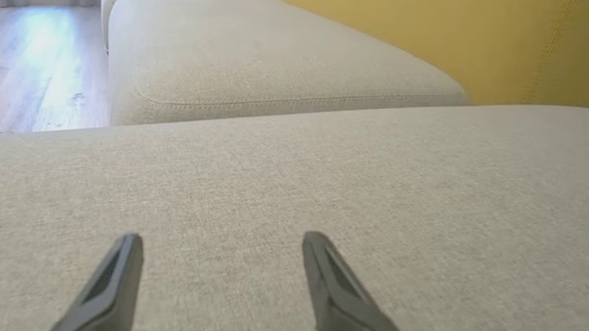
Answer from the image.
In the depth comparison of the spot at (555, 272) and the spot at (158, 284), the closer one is the spot at (158, 284).
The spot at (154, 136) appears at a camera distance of 0.32m.
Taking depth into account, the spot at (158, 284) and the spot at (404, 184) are 0.17m apart.
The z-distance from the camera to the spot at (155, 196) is 0.23m.
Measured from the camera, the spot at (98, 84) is 1.55m away.
